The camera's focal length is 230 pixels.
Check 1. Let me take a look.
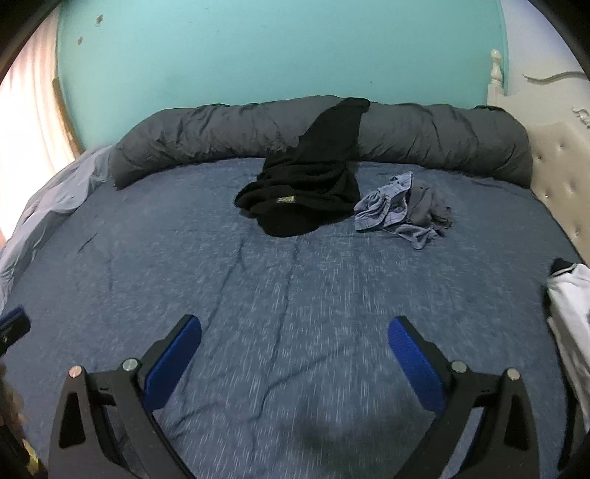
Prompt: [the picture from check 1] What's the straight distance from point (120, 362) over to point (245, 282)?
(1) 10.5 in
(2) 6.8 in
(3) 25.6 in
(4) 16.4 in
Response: (1) 10.5 in

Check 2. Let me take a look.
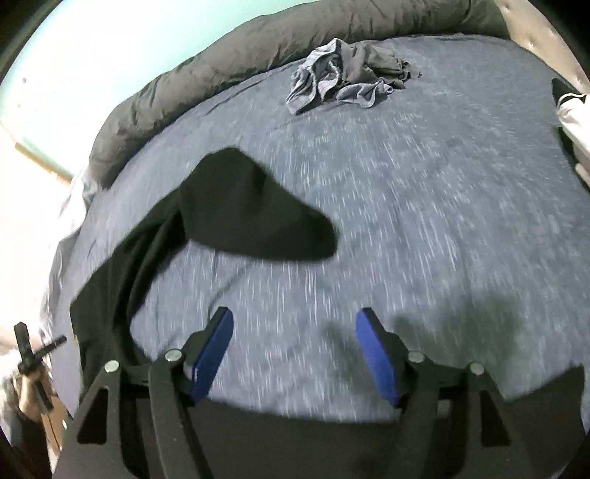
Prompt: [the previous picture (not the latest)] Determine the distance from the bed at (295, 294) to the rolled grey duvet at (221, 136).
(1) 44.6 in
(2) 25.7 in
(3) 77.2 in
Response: (2) 25.7 in

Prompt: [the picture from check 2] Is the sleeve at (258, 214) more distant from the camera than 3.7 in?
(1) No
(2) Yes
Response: (2) Yes

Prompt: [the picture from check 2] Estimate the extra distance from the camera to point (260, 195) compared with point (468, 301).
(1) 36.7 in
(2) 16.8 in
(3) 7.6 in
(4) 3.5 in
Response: (4) 3.5 in

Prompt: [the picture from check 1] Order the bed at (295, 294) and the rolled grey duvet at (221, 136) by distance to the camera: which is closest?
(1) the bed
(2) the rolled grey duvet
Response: (1) the bed

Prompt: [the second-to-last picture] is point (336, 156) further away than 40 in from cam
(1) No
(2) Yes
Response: (1) No

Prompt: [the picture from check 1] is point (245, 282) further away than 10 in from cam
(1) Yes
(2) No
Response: (1) Yes

